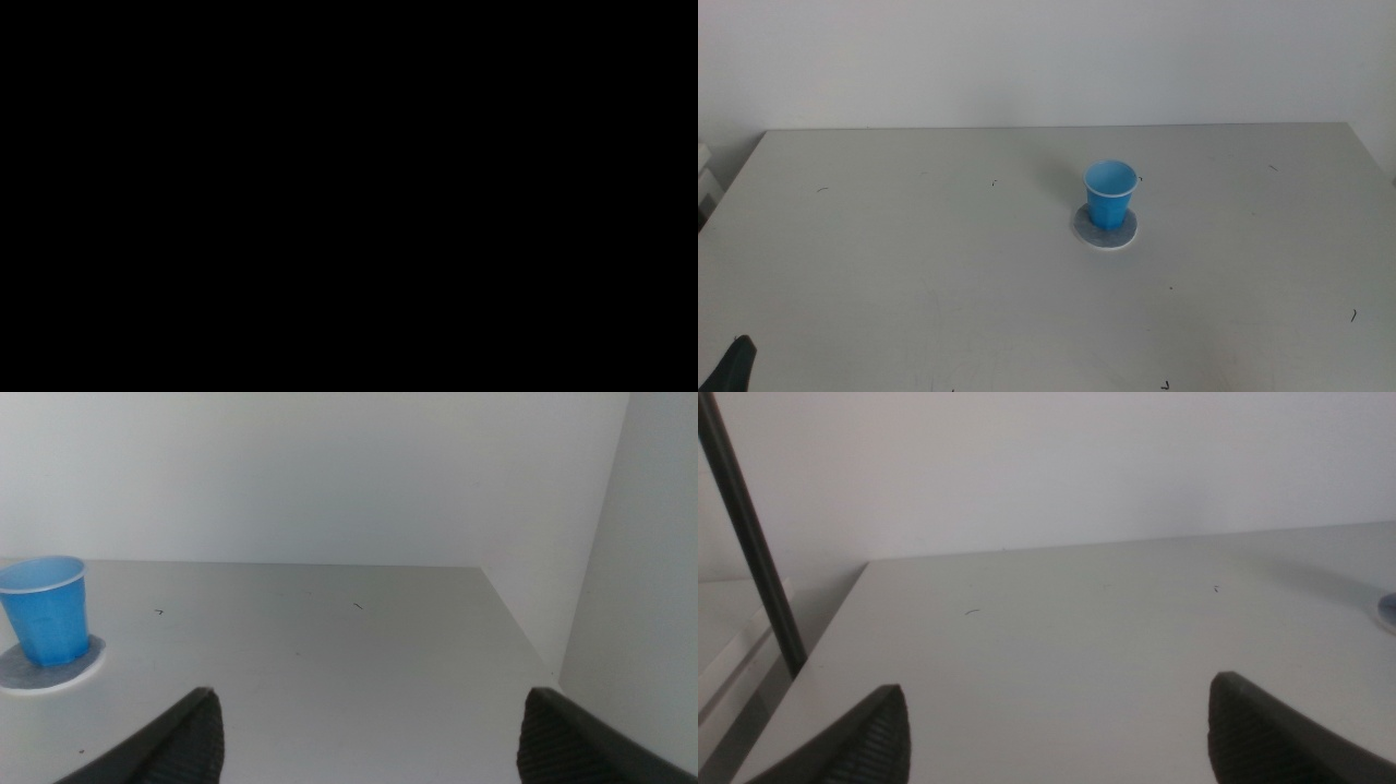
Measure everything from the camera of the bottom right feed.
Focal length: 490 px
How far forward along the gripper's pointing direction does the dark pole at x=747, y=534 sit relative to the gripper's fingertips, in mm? 296
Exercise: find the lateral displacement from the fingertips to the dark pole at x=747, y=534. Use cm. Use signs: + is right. -24.7
